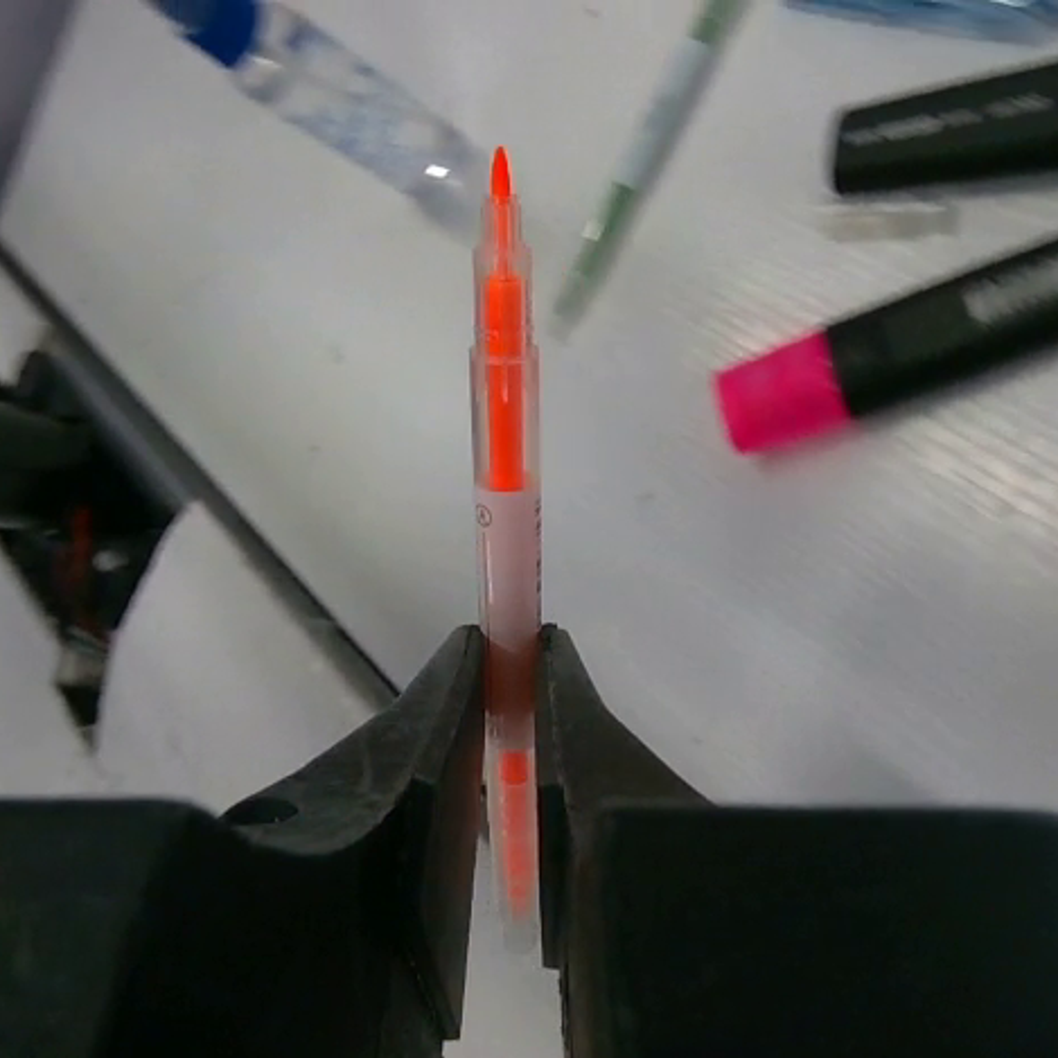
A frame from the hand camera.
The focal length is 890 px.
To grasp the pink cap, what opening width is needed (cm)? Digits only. 3.1
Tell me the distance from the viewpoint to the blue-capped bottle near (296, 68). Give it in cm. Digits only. 27.8
